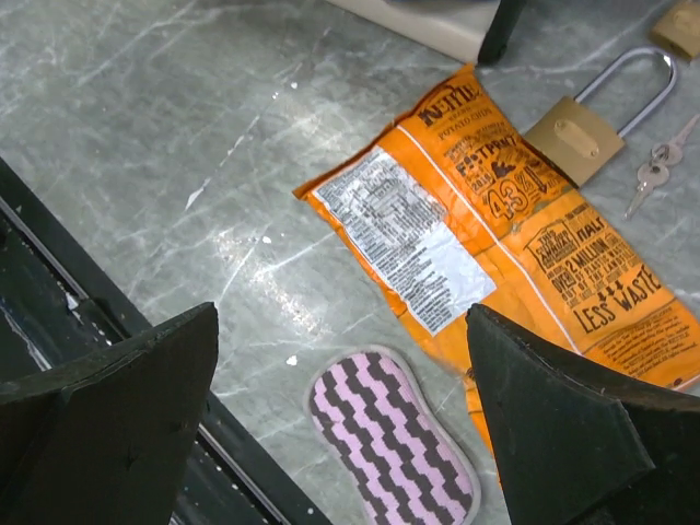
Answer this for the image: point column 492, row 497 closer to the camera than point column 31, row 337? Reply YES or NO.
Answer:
YES
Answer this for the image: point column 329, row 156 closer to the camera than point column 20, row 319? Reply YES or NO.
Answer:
YES
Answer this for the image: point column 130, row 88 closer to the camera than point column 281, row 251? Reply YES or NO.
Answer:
NO
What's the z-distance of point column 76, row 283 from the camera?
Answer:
0.430 m
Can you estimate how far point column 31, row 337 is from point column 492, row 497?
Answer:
0.454 m
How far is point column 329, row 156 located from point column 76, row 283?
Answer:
0.289 m
